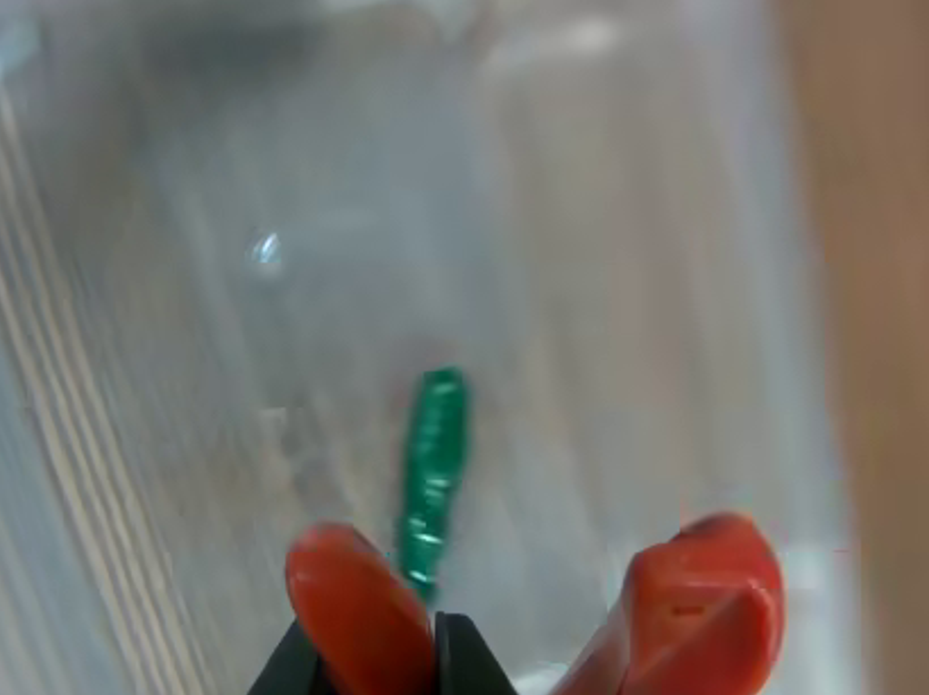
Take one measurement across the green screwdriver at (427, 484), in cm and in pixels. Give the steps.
Actual size ≈ 1.8 cm
Opposite edges: (403, 482), (459, 487)
Size in the image = sqrt((459 - 403)^2 + (487 - 482)^2) = 56 px
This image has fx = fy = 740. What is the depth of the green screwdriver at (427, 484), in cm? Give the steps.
Depth = focal length * actual size / size in the image = 740 * 1.8 / 56 = 23.8 cm
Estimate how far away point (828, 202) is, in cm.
23.8
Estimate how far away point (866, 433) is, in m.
0.250
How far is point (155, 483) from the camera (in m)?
0.228
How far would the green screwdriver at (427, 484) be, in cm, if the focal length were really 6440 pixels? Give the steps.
Depth = focal length * actual size / size in the image = 6440 * 1.8 / 56 = 207.0 cm
